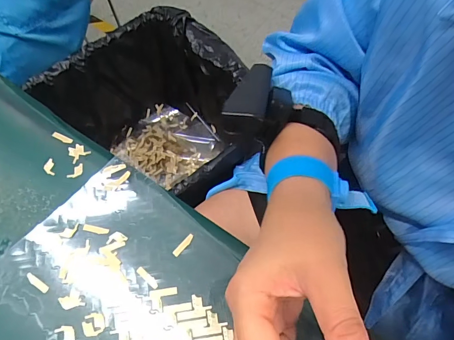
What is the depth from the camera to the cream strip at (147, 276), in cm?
27.6
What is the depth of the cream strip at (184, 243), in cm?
28.5
